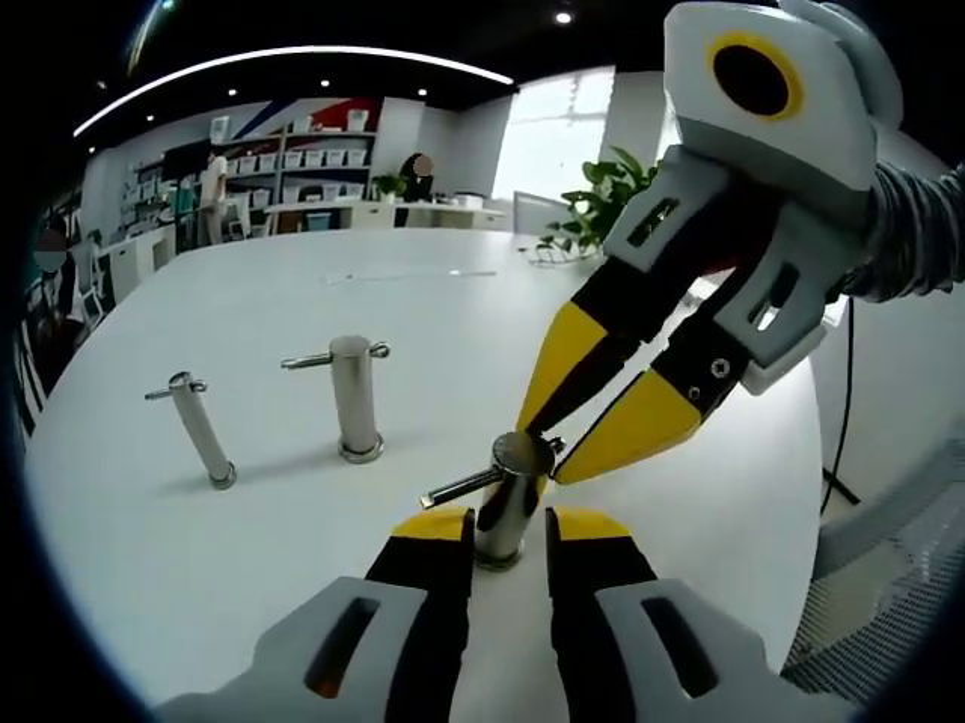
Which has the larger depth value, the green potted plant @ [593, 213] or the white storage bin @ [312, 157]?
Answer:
the white storage bin
